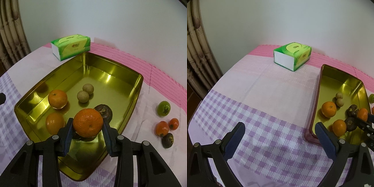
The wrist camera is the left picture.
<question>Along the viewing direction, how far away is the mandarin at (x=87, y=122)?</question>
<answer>98 millimetres</answer>
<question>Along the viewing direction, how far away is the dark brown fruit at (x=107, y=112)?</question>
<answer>151 millimetres</answer>
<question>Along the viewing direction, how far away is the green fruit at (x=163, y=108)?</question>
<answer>157 millimetres</answer>
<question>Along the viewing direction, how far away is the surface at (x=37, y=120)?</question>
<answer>158 millimetres</answer>
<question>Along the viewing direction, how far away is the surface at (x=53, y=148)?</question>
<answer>57 millimetres</answer>
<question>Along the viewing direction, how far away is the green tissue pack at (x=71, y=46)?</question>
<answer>274 millimetres</answer>
